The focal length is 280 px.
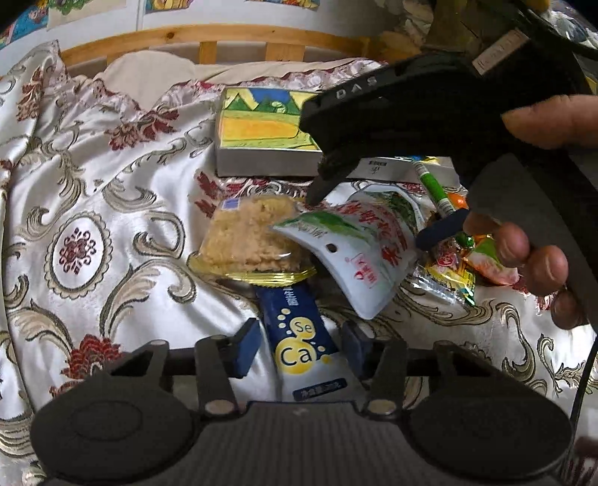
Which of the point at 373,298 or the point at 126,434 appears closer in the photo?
the point at 126,434

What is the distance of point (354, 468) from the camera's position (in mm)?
41

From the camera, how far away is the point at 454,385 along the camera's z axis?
0.206 ft

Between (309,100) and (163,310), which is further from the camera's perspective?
(163,310)

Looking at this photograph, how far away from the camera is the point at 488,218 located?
0.115 meters

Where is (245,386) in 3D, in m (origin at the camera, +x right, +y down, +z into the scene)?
(-0.030, 0.067, 0.134)

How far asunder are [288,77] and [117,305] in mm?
652

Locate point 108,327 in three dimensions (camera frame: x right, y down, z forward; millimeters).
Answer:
(-117, 41, 134)

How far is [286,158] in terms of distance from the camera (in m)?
0.288

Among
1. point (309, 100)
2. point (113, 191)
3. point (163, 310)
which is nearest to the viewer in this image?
point (309, 100)

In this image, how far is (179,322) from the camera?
0.147 metres

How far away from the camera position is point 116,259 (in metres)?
0.169

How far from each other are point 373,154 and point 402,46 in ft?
2.696

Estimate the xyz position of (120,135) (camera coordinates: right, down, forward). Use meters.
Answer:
(-0.244, -0.167, 0.287)

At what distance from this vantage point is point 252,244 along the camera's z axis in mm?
204

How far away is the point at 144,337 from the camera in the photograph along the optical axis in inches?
5.38

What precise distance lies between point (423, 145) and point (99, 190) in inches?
10.90

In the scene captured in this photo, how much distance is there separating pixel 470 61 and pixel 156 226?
240mm

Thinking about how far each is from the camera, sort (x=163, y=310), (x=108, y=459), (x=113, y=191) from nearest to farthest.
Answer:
(x=108, y=459), (x=163, y=310), (x=113, y=191)

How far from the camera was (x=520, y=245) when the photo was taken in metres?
0.092

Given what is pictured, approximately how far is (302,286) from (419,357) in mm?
106

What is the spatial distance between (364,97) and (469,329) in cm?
16.6
